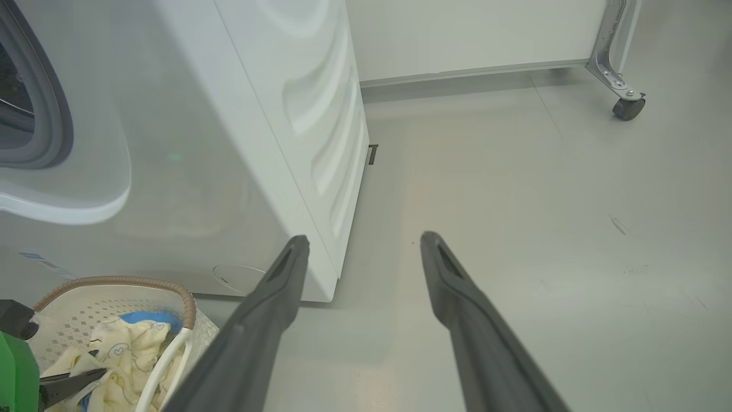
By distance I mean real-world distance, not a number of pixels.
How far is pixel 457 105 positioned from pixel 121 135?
0.77 metres

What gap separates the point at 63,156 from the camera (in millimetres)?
285

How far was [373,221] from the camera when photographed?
0.57m

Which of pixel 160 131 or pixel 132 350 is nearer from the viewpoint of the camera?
pixel 160 131

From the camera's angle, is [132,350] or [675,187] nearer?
[132,350]

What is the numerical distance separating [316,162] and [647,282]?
19.72 inches

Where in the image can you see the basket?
[189, 304]

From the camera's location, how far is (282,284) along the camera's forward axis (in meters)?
0.09

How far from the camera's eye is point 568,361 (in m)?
0.36

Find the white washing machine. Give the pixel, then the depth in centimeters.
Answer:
(239, 115), 21.7 centimeters

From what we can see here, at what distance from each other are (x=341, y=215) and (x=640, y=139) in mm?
660

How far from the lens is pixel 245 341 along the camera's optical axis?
0.07 metres

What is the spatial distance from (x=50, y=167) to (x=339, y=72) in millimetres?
385

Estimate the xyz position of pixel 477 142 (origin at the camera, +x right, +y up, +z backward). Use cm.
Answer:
(26.7, 15.3, -67.9)

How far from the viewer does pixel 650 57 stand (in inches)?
32.09

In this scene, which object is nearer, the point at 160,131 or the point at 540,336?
the point at 160,131

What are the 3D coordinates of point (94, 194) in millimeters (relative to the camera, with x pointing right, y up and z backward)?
(-318, 15, -326)

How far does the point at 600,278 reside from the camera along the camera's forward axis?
16.46 inches

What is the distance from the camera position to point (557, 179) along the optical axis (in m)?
0.56

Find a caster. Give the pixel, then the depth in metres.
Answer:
(626, 105), 0.626 metres
